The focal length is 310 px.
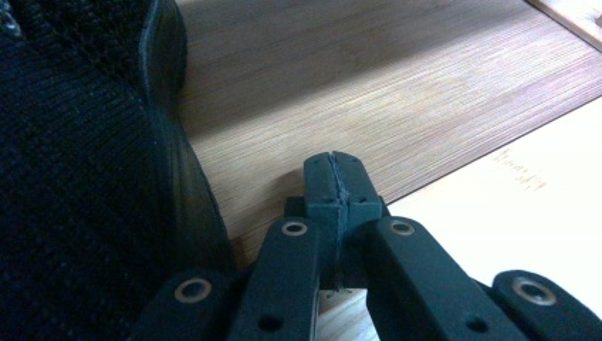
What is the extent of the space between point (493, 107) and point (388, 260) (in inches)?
4.24

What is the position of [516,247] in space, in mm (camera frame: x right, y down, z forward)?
(75, 27, 107)

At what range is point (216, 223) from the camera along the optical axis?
0.325 feet

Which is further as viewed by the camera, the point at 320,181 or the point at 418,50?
the point at 418,50

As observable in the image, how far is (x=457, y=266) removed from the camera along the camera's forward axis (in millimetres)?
58

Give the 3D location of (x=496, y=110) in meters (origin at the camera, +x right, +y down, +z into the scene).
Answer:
(0.085, -0.027, 0.134)

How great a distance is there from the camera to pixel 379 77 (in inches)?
5.67

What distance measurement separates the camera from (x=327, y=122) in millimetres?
132

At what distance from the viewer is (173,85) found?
0.131 meters

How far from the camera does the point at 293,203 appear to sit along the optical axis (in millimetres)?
87

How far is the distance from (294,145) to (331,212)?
2.19 inches

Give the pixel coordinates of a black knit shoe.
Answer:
(78, 176)

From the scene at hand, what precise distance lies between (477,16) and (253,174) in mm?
148

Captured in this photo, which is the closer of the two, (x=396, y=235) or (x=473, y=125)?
(x=396, y=235)

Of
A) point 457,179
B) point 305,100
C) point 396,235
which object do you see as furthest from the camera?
point 305,100

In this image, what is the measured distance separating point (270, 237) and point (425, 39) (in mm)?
139

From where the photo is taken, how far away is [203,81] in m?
0.145

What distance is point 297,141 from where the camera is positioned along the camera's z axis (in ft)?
0.420
